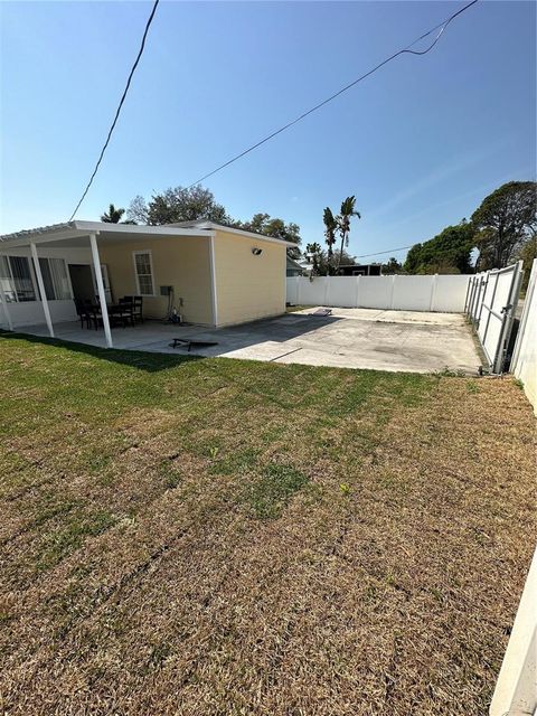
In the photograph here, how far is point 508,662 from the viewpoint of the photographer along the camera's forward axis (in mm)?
1120

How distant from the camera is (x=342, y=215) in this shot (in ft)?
90.8

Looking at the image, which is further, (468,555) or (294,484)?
(294,484)

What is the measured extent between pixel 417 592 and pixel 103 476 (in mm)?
2519

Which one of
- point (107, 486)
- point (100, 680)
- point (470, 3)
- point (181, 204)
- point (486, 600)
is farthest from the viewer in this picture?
point (181, 204)

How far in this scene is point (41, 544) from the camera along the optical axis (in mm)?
2027

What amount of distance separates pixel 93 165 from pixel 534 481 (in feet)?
38.7

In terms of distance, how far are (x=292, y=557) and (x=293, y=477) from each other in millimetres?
816

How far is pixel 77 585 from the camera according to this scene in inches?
68.6

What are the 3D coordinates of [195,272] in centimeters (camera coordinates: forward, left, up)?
(994, 236, 276)

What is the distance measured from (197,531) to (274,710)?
106cm

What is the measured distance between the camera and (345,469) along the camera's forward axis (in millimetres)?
2812

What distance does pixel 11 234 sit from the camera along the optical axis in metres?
8.27

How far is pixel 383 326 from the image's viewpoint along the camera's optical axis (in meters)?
11.0

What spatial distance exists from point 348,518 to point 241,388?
2.82 meters

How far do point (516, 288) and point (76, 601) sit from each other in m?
6.19

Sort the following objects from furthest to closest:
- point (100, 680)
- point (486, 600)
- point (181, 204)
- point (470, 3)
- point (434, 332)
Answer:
point (181, 204) → point (434, 332) → point (470, 3) → point (486, 600) → point (100, 680)

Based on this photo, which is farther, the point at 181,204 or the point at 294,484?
the point at 181,204

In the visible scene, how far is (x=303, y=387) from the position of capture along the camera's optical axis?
15.9 feet

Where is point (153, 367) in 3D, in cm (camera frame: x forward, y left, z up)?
(588, 218, -18)

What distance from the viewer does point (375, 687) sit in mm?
1288

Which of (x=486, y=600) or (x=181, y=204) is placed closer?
(x=486, y=600)

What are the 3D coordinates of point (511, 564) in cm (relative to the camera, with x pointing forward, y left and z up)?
(187, -147, -125)
